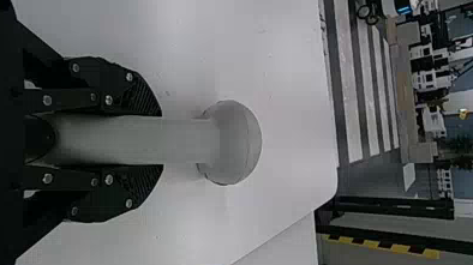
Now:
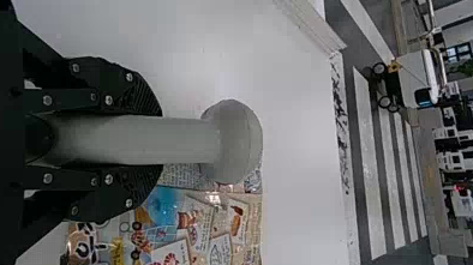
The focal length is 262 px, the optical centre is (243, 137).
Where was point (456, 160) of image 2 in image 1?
[429, 78]
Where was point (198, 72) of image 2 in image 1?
out of view
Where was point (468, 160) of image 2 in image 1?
[440, 78]
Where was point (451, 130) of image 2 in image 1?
[427, 48]
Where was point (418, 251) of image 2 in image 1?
[390, 160]
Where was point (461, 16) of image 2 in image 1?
out of view
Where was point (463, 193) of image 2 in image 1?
[433, 109]
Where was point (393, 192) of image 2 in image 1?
[369, 105]
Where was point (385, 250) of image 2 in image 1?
[362, 155]
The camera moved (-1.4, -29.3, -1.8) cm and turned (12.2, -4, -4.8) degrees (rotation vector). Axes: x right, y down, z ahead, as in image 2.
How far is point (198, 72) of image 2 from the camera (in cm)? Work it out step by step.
Match in image 1: out of view, so can't triangulate
Estimated depth: about 32.2 cm
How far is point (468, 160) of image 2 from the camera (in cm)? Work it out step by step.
Match in image 1: (440, 78)
Lens distortion: small
With the camera's turn undone = (440, 78) rotated by (-12.2, 4, 4.8) degrees = (468, 151)
Shift in y = 151 - 160 = -9 px, too small to triangulate
Estimated depth: about 768.6 cm
